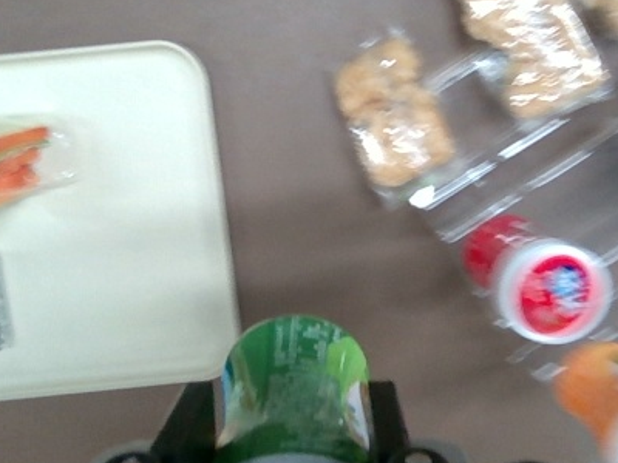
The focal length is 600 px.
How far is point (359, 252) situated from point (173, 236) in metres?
0.146

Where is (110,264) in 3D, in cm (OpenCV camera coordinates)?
(-15.5, 2.6, 47.5)

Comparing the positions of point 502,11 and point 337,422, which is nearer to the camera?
point 337,422

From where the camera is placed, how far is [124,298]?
1.577 feet

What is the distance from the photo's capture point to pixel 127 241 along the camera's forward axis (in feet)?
1.543

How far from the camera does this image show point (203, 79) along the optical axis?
0.442 meters

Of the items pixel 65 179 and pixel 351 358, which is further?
pixel 65 179

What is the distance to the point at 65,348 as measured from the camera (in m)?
0.489

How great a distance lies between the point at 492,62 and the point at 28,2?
338 mm

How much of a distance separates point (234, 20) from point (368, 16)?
10.0cm

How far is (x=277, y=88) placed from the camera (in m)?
0.446

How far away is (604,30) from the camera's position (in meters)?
0.412

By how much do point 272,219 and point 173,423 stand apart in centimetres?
34.5

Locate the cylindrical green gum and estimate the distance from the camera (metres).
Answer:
(291, 425), 0.148 metres

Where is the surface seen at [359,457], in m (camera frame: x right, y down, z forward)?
(0.012, 0.054, 0.144)

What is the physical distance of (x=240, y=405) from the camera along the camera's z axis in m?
0.162

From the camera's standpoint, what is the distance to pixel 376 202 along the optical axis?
0.467 m

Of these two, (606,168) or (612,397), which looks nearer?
(612,397)
